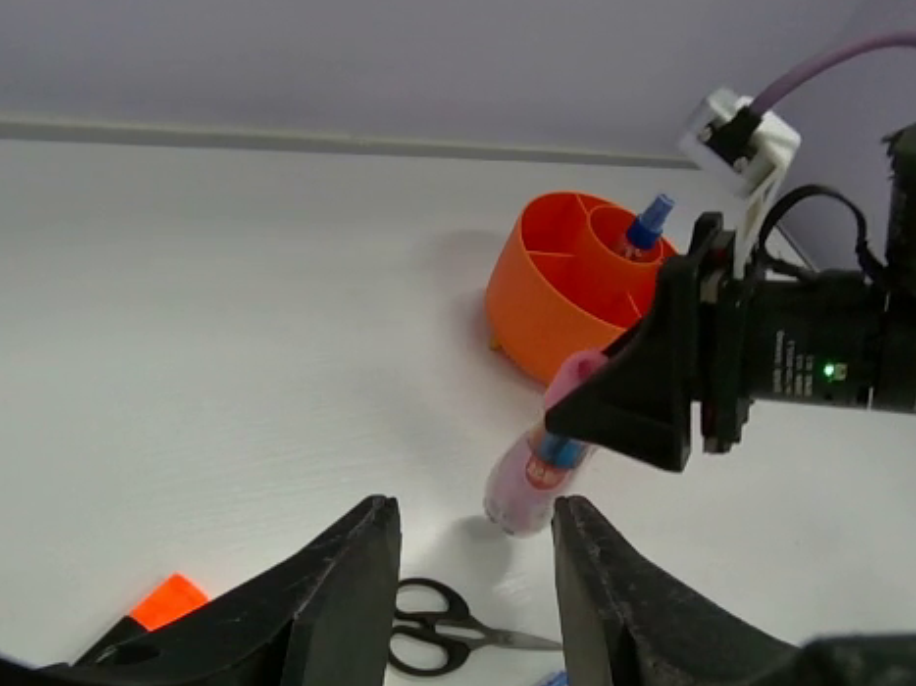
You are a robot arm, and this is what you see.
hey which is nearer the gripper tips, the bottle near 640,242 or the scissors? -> The scissors.
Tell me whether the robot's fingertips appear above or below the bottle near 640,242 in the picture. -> Below.
